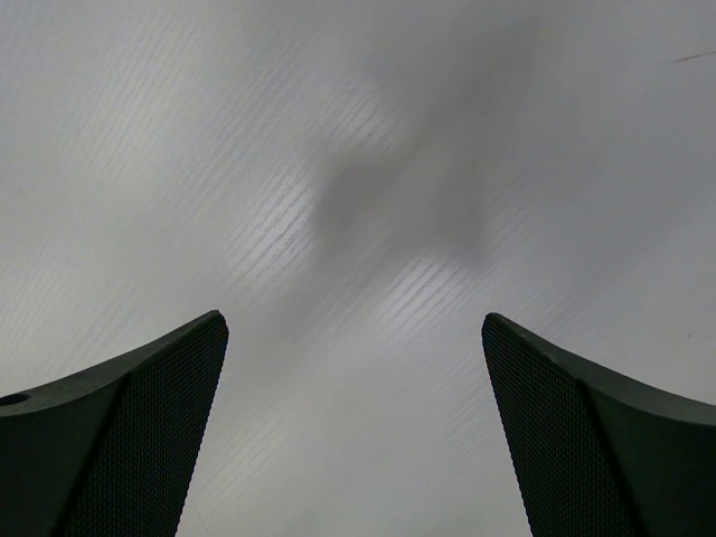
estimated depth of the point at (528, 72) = 7 inches
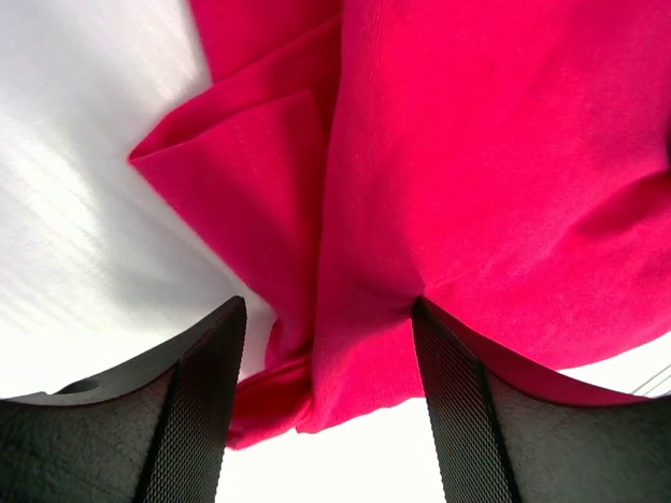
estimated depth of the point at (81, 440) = 2 inches
